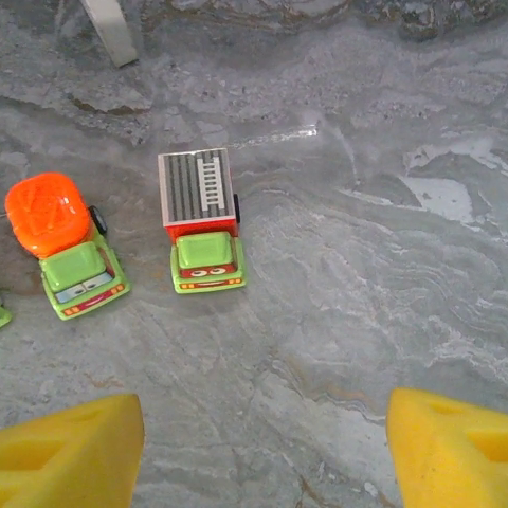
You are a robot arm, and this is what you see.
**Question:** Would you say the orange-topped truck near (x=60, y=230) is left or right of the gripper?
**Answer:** I'd say left.

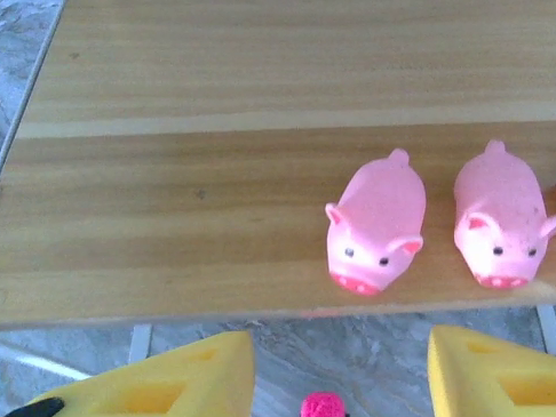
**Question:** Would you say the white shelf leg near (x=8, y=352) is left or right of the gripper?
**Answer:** I'd say left.

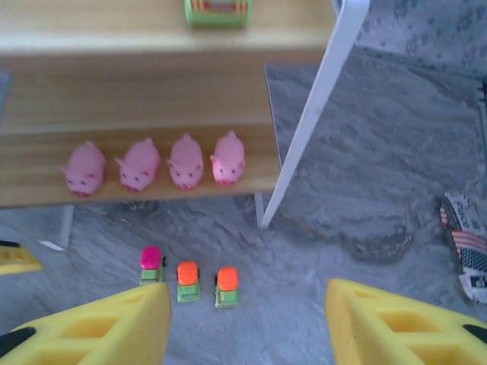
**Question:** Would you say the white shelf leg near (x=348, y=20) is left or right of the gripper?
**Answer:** I'd say right.

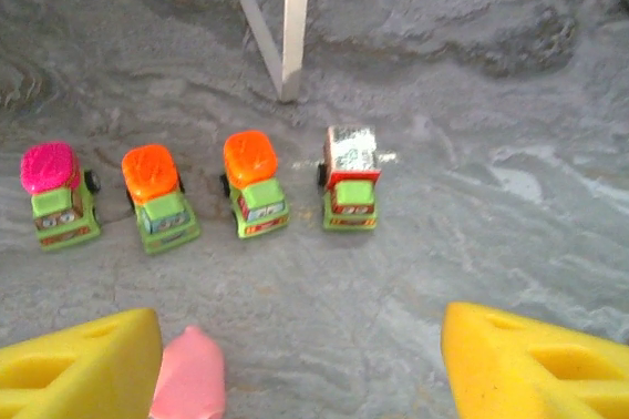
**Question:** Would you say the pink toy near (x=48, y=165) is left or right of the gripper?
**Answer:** I'd say left.

